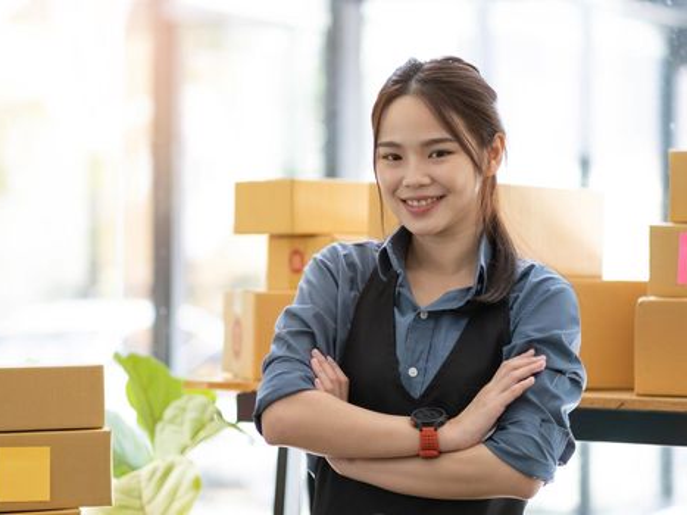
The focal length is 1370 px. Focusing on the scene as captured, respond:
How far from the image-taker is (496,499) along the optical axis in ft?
6.30

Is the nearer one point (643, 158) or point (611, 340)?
point (611, 340)

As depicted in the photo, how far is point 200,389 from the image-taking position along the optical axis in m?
3.42

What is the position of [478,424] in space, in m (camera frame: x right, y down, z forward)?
(0.19, 0.23, 1.87)

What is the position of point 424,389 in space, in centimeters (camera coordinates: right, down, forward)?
(11, 19, 192)

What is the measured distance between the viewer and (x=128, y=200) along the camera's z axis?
4.30 m

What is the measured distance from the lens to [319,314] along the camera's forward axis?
77.8 inches

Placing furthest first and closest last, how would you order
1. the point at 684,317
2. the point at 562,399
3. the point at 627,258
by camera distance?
1. the point at 627,258
2. the point at 684,317
3. the point at 562,399

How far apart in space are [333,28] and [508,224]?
1.68 meters

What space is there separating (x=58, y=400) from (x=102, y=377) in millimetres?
97

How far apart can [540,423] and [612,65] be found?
2.31 meters

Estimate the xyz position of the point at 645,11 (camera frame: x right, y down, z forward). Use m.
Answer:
(0.86, -0.71, 3.90)

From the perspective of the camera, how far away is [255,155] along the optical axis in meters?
4.51

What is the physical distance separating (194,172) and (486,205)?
255cm

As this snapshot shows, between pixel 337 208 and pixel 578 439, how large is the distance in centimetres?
85

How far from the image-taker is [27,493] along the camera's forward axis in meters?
2.67

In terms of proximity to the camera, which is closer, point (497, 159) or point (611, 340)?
point (497, 159)

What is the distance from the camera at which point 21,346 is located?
3946 millimetres

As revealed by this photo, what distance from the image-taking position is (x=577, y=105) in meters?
4.06

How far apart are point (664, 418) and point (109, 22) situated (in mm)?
2238

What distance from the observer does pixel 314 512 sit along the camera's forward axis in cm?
204

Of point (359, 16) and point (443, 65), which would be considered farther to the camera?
point (359, 16)

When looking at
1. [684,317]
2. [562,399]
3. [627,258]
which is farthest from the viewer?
[627,258]
